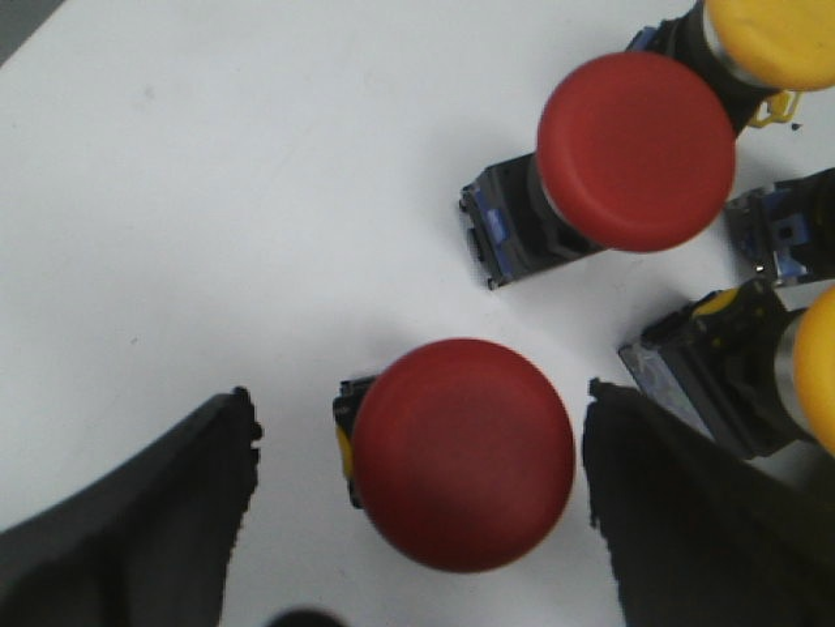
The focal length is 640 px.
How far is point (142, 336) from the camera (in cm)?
17.4
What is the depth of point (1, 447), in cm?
16.6
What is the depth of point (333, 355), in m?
0.180
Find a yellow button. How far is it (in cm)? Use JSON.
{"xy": [816, 333], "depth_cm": 11.9}
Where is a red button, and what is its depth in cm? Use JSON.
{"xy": [462, 440], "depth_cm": 10.7}
